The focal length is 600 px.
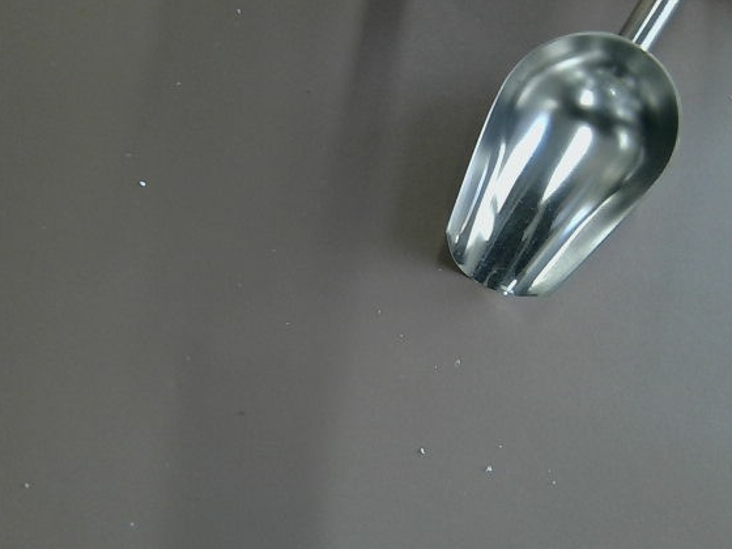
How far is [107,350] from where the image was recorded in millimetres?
354

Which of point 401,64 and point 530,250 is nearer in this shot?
point 530,250

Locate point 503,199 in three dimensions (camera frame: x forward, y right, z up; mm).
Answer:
(332, 76, 42)

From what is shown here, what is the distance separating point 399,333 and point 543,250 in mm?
94

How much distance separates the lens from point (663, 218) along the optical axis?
35.2 centimetres

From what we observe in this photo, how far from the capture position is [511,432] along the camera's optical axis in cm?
34.9

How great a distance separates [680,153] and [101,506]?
0.394 meters

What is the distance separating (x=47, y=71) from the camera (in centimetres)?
36.0

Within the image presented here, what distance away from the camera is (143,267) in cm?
35.5

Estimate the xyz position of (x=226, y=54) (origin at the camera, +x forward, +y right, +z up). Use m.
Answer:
(0.359, -0.083, 0.132)

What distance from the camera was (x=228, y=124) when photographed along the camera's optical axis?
1.173 feet

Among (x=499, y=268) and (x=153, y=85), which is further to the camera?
(x=153, y=85)

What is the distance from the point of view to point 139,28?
361mm

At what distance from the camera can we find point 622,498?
13.66 inches

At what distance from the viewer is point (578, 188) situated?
0.329 m

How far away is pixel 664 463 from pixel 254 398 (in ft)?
0.782

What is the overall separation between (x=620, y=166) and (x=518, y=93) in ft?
0.222

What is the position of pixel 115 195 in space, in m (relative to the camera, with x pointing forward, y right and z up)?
(0.357, -0.148, 0.047)

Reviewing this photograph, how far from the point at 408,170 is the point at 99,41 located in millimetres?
201

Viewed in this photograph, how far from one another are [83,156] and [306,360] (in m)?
0.179
